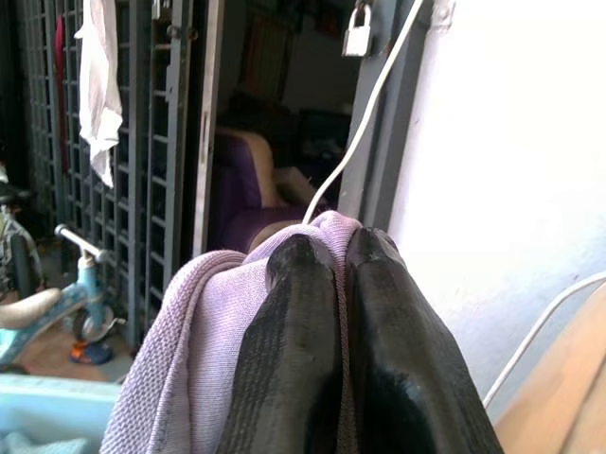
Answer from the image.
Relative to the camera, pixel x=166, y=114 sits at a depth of 1214 millimetres.
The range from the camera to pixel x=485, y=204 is 599 millimetres.
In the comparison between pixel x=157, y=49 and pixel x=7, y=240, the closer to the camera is pixel x=157, y=49.
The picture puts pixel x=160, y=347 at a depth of 85 millimetres.
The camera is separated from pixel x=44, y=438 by 409 millimetres.
